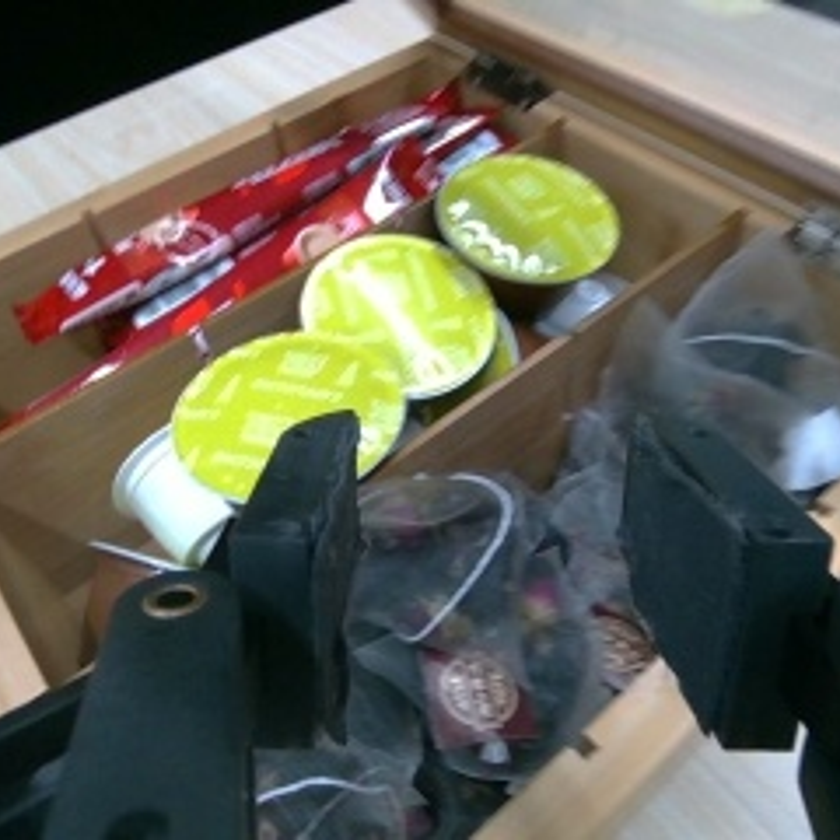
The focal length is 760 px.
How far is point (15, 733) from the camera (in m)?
0.06
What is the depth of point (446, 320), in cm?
20.6
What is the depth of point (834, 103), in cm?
17.3
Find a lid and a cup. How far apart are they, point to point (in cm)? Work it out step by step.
Lid: pixel (288, 376), depth ~ 17.9 cm
Cup: pixel (162, 498), depth ~ 19.4 cm
Offset in the image plane ~ 4.6 cm
Depth offset = 19.4 - 17.9 = 1.5 cm
Total distance = sqrt(offset in the image plane**2 + depth offset**2) = sqrt(4.6**2 + 1.5**2) = 4.8 cm
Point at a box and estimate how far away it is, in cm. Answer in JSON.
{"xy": [1, 498], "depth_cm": 19.0}
